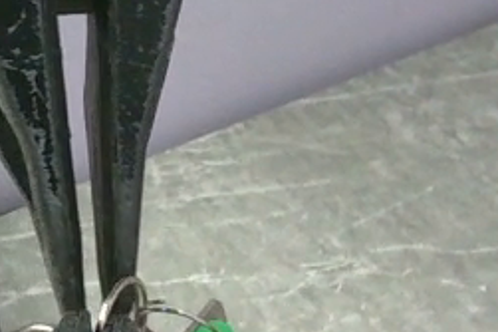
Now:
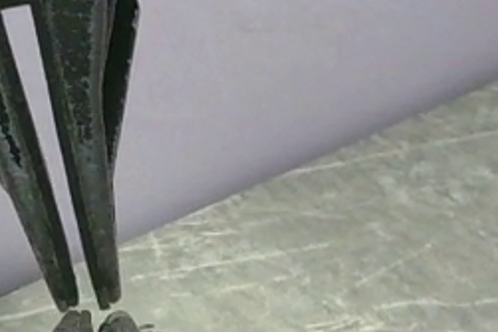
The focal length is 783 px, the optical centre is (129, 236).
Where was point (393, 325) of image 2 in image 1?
[387, 269]
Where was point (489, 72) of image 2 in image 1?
out of view
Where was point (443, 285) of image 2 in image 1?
[440, 230]
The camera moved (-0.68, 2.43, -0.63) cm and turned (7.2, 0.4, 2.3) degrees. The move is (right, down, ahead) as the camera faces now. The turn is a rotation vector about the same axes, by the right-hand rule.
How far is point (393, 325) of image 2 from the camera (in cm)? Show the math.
Same point in image 1: (387, 269)
Lens distortion: small
Without the rotation = (387, 269) rotated by (-7.2, -0.4, -2.3) degrees = (387, 358)
Disparity in y = 358 − 325 = 33 px
Pixels from centre = 358 − 236 = 122 px
Depth = (focal length × move down − pixels from centre × move ahead) / disparity = (783 × 2.43 − 122 × (-0.63)) / 33 = (1902.69 − (-76.86)) / 33 = 1979.55 / 33 = 60.0 cm
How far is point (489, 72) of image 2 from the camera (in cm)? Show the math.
Same point in image 1: out of view, so can't triangulate
Depth ≈ 85.6 cm
